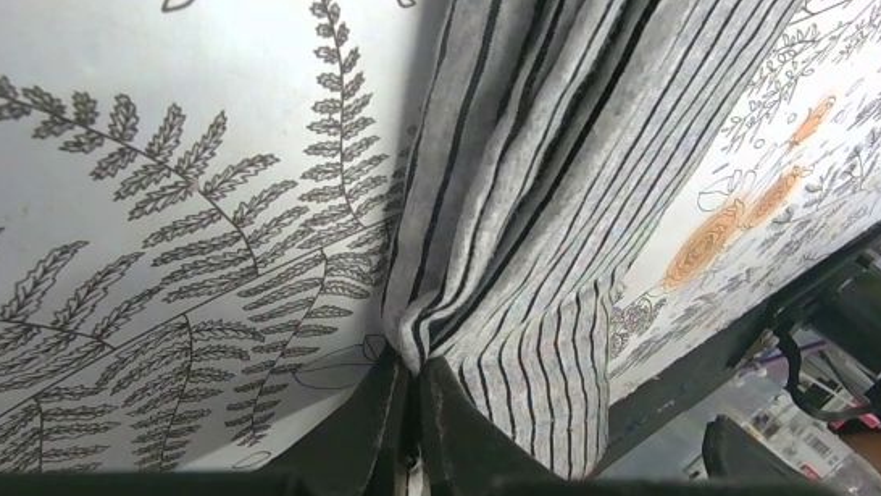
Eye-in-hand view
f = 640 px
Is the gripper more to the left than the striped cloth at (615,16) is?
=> yes
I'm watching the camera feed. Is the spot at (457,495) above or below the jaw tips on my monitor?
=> below
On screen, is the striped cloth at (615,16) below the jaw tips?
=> no
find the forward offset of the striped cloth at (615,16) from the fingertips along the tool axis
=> 14 mm
